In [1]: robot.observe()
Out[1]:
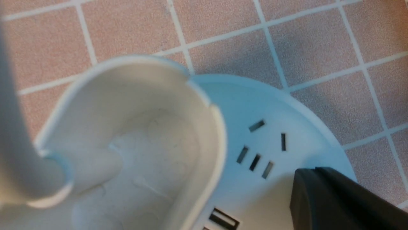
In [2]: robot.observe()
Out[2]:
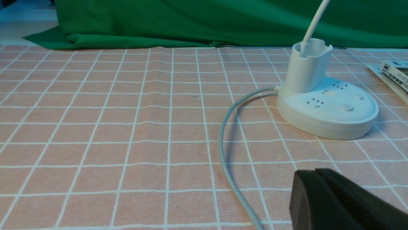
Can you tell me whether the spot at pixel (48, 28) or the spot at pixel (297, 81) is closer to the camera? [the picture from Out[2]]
The spot at pixel (297, 81)

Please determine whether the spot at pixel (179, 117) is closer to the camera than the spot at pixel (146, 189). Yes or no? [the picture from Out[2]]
No

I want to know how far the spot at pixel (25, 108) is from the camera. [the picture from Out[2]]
Roughly 39.8 centimetres

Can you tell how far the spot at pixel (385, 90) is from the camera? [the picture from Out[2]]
Roughly 47.4 centimetres

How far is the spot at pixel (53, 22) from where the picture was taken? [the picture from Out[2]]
Roughly 67.9 centimetres

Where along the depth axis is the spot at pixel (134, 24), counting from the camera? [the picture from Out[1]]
Roughly 13.5 centimetres

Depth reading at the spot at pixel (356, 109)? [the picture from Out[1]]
Roughly 14.4 centimetres

